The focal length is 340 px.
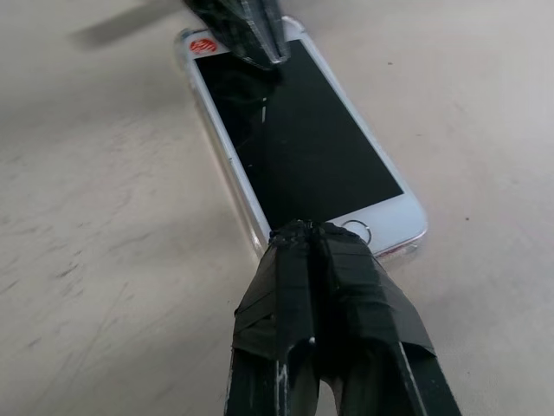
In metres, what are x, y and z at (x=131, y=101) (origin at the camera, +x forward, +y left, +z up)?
(0.134, 0.056, 0.042)

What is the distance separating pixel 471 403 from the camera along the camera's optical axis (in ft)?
0.329

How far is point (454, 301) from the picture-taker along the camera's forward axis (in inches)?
4.53

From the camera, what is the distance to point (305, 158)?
12.7 cm

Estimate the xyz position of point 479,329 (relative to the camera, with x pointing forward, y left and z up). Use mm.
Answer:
(111, -68, -40)

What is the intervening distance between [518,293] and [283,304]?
102 mm

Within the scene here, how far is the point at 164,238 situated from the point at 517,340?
0.120 metres

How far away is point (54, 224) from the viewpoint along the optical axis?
111 mm

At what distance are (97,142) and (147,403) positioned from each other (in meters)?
0.090

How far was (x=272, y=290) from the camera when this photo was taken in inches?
2.54

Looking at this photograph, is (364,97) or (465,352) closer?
(465,352)

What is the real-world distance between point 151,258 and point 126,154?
0.137 feet

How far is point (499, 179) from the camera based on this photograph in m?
0.139

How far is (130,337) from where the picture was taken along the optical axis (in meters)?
0.098

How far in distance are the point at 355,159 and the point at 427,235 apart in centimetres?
3.8

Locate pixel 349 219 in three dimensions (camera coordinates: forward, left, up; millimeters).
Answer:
(116, -26, -4)

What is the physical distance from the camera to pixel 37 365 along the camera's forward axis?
0.092 meters

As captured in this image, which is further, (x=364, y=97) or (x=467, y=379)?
(x=364, y=97)

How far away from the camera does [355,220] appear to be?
0.382 ft

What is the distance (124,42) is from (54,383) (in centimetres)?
13.1
